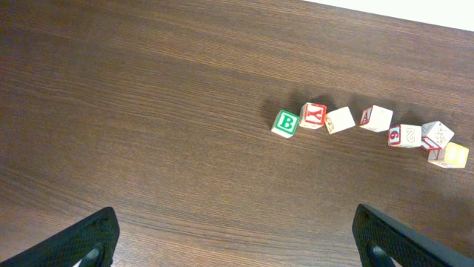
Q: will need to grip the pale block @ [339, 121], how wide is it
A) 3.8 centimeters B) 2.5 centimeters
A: A) 3.8 centimeters
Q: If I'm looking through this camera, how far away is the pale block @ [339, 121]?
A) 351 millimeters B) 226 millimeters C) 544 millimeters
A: A) 351 millimeters
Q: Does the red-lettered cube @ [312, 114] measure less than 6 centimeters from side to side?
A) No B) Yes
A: B) Yes
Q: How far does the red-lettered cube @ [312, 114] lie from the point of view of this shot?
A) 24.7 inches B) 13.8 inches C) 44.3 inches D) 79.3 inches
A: B) 13.8 inches
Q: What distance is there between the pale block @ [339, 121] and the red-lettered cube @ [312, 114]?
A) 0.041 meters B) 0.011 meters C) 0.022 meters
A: A) 0.041 meters
